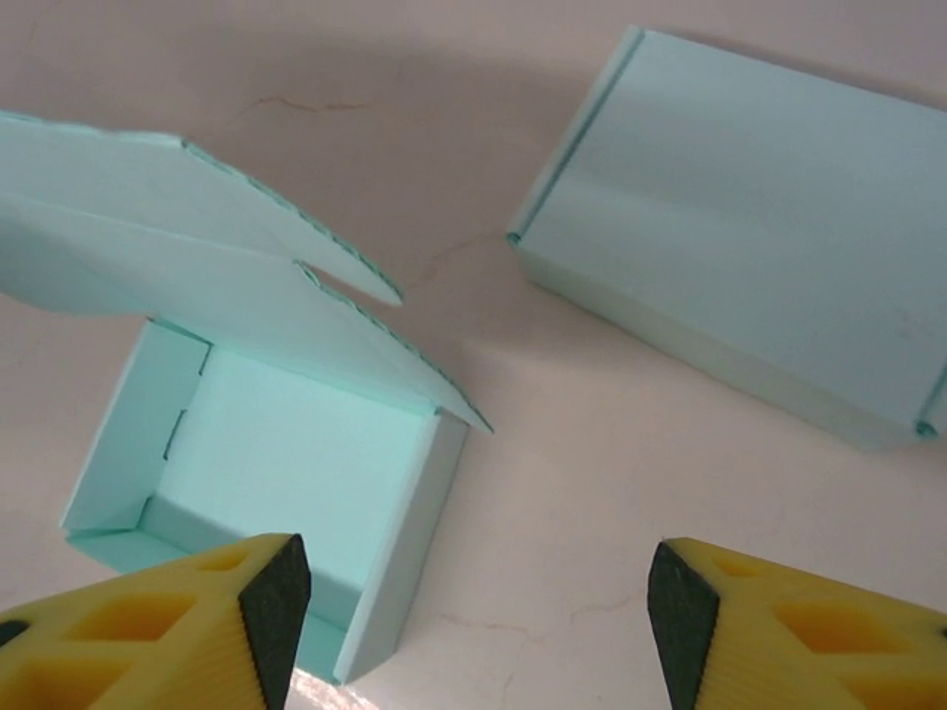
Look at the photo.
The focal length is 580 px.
1. How far is it from the fingertips to the paper box near (742,207), in inches? A rough figure will do. Tell me briefly.
The distance from the fingertips to the paper box near (742,207) is 6 inches.
